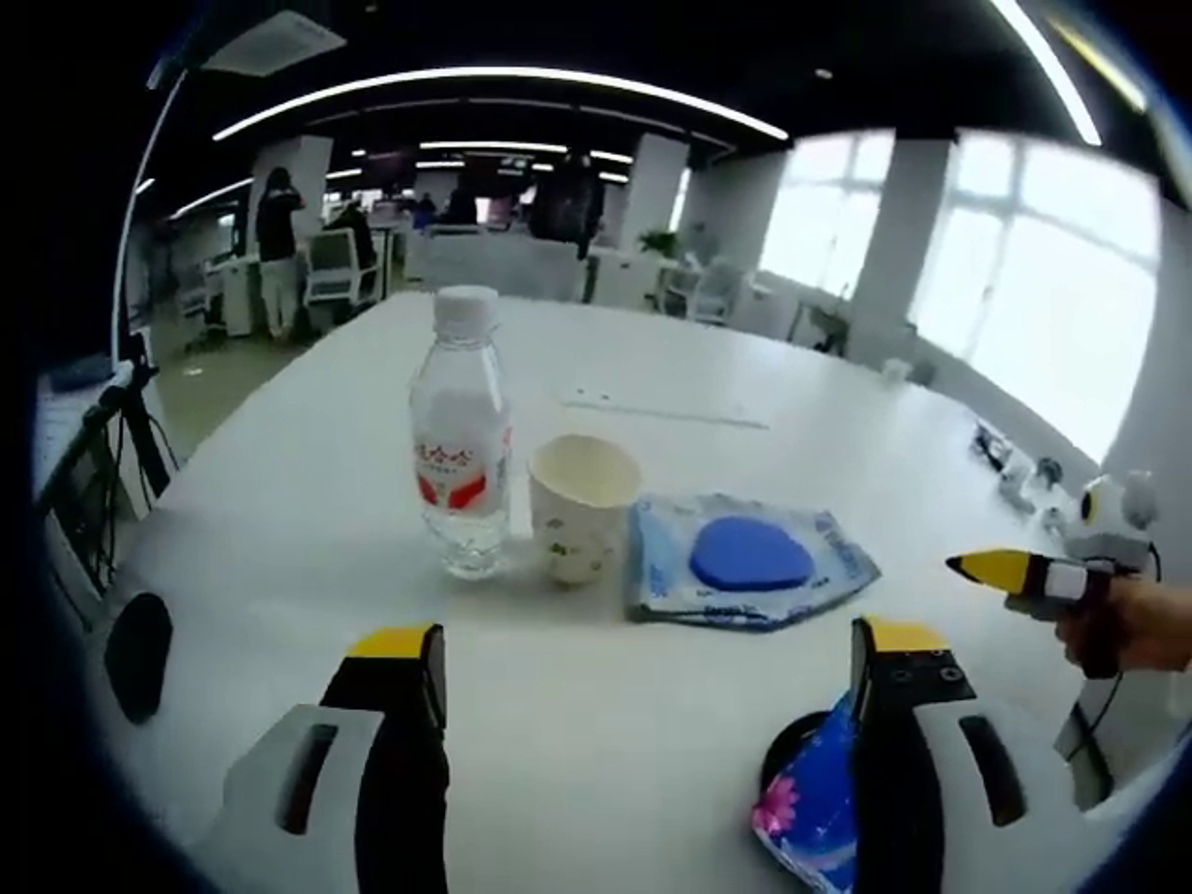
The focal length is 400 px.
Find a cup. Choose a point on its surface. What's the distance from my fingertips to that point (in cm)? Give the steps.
Where the fingertips would meet: pixel (627, 611), depth ≈ 12.4 cm
Cup: pixel (585, 483), depth ≈ 23.9 cm
Forward = object depth − fingertip depth = 23.9 − 12.4 = 11.5 cm
Right of the fingertips ≈ -2.8 cm
Down from the fingertips ≈ -3.5 cm
Straight-line distance = √(forward² + right² + down²) = √(11.5² + (-2.8)² + (-3.5)²) = 12.3 cm
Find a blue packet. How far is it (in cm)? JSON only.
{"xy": [816, 773], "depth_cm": 13.6}
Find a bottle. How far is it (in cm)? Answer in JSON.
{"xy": [457, 392], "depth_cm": 17.4}
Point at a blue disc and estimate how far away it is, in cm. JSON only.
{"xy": [742, 554], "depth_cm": 29.8}
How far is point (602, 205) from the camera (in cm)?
230.8
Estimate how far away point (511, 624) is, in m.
0.219
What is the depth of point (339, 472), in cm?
28.5
